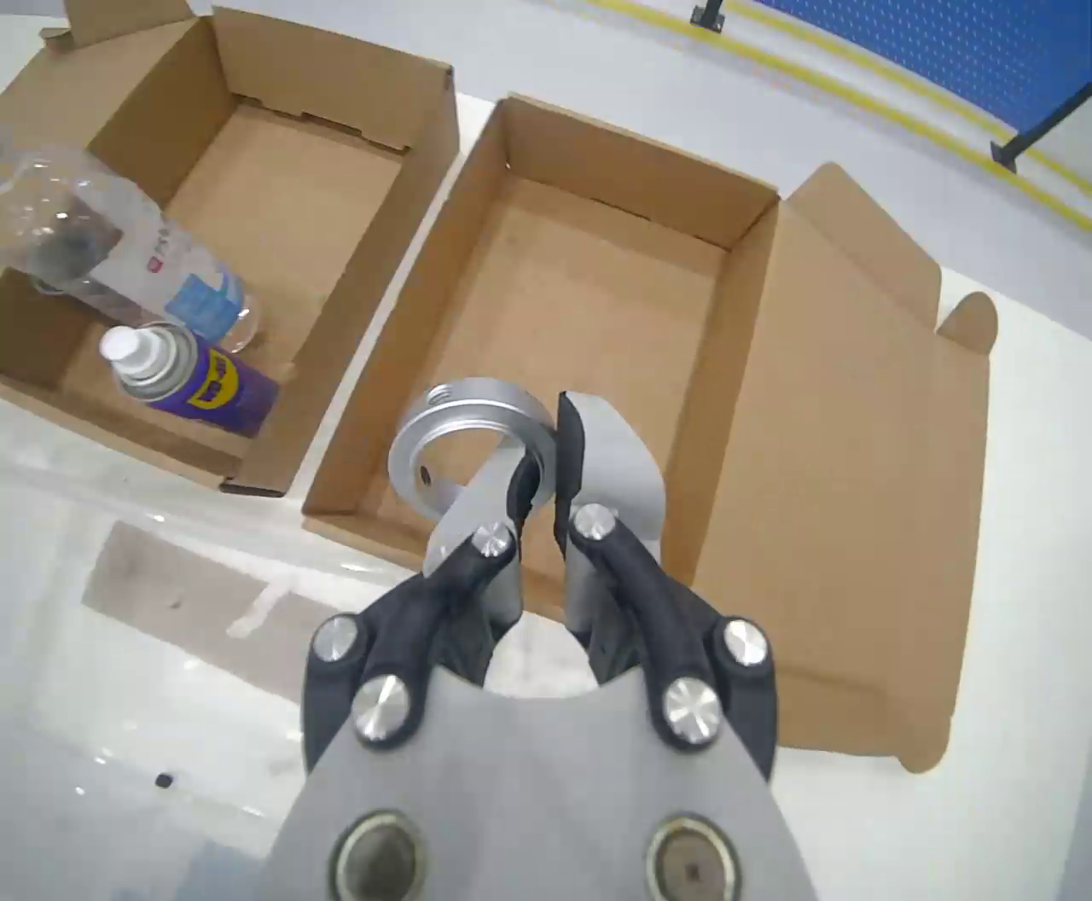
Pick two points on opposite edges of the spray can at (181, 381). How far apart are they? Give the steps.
True span ~ 4.1 cm
Endpoints: (166, 410), (204, 340)
Span in pixels = sqrt((204 - 166)**2 + (410 - 340)**2) = 80 px
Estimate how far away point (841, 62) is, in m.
1.57
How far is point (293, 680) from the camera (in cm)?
25.0
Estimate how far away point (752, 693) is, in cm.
6.3
